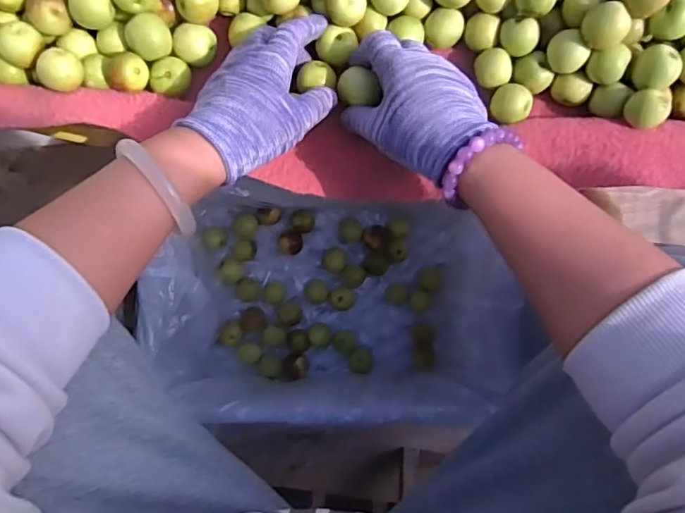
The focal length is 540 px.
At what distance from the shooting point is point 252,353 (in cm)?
74.0

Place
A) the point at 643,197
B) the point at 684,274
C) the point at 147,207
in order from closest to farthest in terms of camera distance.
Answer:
the point at 684,274 → the point at 147,207 → the point at 643,197

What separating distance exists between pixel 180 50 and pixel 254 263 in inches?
14.36

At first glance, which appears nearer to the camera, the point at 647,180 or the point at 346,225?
the point at 647,180

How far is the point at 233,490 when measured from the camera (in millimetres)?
443

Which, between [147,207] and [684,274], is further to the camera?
[147,207]

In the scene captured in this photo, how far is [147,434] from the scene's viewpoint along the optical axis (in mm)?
395

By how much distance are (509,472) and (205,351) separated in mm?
429

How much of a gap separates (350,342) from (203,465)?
341 millimetres

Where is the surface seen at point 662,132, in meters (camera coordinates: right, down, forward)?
(0.255, -0.099, 0.435)

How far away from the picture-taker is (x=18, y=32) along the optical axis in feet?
1.368

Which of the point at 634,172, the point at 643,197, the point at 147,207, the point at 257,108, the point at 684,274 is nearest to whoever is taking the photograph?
the point at 684,274

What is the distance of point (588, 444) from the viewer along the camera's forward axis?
36.7 centimetres

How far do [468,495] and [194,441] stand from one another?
21.9cm

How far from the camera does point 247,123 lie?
0.369m

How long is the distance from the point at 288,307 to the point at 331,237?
11.6cm

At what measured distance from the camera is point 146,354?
0.559 metres

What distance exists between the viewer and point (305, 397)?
597mm

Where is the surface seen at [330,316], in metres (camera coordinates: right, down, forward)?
(-0.017, 0.082, 0.754)

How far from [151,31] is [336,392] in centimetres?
39.9

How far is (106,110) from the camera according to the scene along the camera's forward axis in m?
0.413

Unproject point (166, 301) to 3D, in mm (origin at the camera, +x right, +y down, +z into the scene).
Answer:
(-187, 48, 578)

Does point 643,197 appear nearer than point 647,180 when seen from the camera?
No
